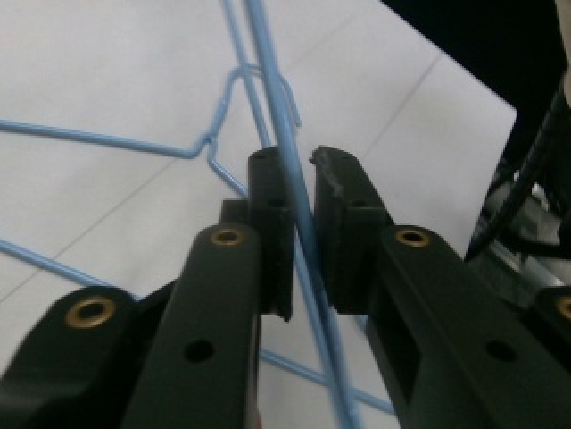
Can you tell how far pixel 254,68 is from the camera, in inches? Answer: 11.7 inches.
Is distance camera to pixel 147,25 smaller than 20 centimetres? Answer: No.
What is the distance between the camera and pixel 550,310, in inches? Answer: 2.5 inches.
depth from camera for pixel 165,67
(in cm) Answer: 26.5 centimetres.
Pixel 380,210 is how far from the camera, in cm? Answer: 8.5 centimetres.
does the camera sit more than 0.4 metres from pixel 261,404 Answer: No.
